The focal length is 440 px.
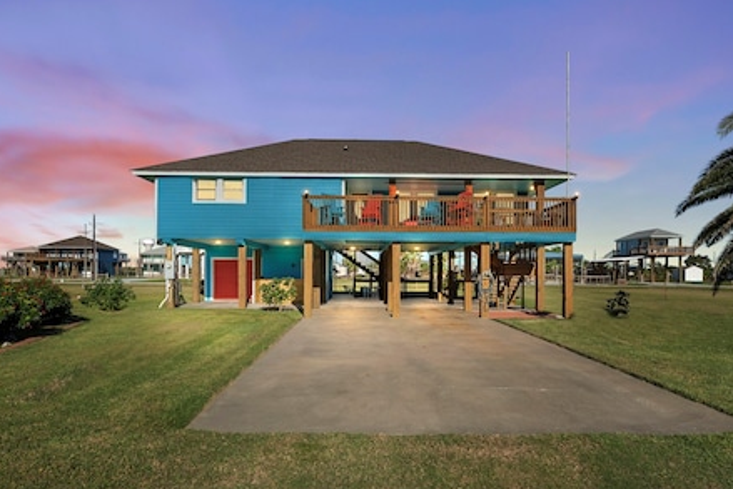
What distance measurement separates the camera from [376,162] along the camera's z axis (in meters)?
20.8

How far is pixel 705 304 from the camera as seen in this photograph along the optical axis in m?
22.8

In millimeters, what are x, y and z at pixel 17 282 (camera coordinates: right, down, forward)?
(-9567, 1090, 11999)

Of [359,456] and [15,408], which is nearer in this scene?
[359,456]

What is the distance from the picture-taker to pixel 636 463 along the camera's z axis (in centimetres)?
399

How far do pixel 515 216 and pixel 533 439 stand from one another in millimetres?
14452

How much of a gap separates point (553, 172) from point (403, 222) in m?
7.48

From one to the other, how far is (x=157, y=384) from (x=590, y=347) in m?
8.69

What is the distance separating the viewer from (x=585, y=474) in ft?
12.3

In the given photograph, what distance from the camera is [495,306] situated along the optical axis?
19.2 m

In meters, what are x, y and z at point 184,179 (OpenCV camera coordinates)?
(-8.07, -2.81, 19.78)

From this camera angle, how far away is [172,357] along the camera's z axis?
27.7 feet

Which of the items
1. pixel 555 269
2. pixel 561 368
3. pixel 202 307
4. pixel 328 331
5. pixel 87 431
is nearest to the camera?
pixel 87 431

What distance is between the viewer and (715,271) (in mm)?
12502

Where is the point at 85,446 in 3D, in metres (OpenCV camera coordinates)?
(-2.79, 2.02, 4.25)

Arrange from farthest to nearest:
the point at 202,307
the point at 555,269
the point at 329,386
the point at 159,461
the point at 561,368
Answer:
the point at 555,269, the point at 202,307, the point at 561,368, the point at 329,386, the point at 159,461

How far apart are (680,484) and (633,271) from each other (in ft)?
244

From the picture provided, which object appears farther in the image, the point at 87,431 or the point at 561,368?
the point at 561,368

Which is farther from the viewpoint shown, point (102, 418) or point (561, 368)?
point (561, 368)

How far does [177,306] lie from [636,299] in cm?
2598

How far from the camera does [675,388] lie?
20.9 feet

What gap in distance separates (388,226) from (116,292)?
11.6 meters

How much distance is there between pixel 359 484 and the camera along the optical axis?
351 centimetres
